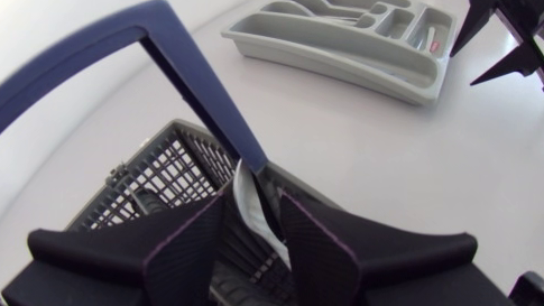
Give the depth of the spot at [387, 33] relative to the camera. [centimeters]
35.4 centimeters.

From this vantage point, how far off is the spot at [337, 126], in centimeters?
28.4 centimeters.

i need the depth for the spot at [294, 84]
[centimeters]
35.1 centimeters.

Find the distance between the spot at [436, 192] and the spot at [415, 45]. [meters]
0.247 meters.

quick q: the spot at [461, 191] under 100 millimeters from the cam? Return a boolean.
False

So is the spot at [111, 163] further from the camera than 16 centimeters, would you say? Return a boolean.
True

